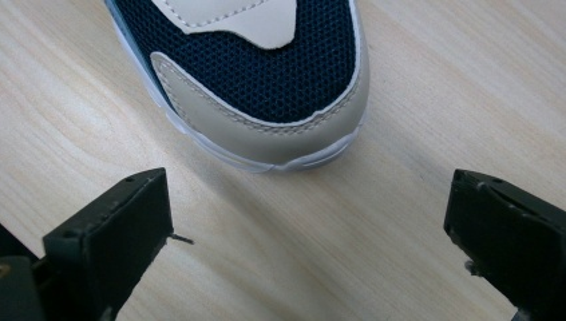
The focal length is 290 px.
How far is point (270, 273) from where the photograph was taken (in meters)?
0.130

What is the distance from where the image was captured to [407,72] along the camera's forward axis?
0.456ft

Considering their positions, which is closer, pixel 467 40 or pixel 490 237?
pixel 490 237

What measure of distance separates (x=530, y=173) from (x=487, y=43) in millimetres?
65

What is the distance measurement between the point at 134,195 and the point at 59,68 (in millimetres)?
110

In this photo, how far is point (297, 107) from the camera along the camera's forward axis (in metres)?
0.086

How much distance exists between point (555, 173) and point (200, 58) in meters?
0.164

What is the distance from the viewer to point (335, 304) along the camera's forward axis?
0.422 ft

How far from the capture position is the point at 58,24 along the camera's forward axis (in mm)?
140

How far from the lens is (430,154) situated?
135mm

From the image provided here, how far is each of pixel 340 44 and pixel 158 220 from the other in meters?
0.075

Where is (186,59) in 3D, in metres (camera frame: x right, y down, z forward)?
(-0.030, -0.031, 0.090)

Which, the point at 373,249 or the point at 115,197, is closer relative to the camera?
the point at 115,197

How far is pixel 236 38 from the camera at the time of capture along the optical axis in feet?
0.291

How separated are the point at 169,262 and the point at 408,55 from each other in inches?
5.82

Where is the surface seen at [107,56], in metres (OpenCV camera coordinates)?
(-0.084, -0.050, 0.139)

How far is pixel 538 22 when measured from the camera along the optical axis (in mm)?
141

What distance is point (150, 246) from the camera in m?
0.079

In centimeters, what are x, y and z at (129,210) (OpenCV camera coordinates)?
(-3.7, 1.2, 6.9)

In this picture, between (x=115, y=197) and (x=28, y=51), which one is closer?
(x=115, y=197)
